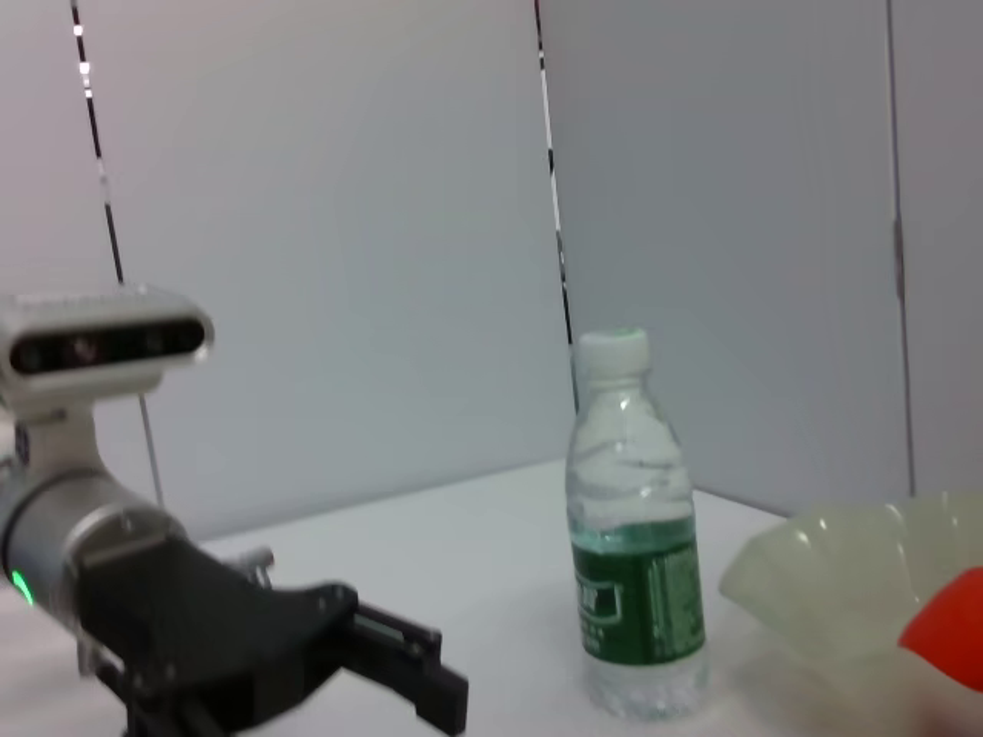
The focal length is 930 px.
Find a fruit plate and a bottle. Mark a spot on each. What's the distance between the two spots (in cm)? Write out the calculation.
Fruit plate: pixel (837, 584), depth: about 49.7 cm
Bottle: pixel (633, 538), depth: about 41.6 cm
Difference in the image plane: about 12.5 cm
Depth difference = 49.7 - 41.6 = 8.1 cm
Total distance = sqrt(difference in the image plane^2 + depth difference^2) = sqrt(12.5^2 + 8.1^2) = 14.9 cm
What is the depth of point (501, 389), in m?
0.910
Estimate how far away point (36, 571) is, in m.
0.367
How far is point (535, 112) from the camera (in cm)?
89.7
